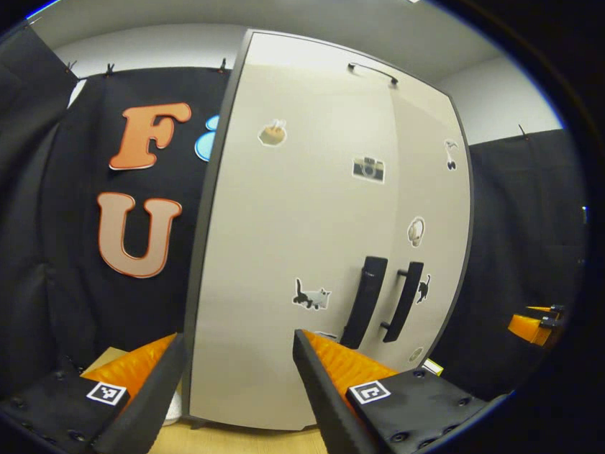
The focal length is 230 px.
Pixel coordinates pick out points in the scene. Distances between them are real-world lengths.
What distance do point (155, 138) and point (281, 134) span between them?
2.124 feet

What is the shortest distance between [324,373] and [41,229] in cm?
98.4

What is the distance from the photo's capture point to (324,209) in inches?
12.67

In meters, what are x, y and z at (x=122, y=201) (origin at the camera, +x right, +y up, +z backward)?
(-0.594, 0.107, -0.596)

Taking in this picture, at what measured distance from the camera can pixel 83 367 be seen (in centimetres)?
45.1

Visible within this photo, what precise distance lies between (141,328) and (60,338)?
396 mm

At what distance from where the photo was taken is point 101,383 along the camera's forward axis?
45 millimetres

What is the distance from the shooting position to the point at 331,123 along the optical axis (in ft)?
1.072

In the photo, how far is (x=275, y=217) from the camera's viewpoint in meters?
0.301

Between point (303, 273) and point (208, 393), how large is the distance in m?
0.306

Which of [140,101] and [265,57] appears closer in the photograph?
[265,57]

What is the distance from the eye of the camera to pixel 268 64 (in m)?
0.300

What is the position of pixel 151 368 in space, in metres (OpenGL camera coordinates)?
(-0.069, -0.082, -0.075)

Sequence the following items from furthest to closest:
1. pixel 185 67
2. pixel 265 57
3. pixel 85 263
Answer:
pixel 185 67 → pixel 85 263 → pixel 265 57

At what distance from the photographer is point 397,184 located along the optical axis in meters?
0.364

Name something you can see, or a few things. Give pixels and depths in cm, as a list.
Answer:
- pale shoe cabinet (283, 206): 30.4 cm

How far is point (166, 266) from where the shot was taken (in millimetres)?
660
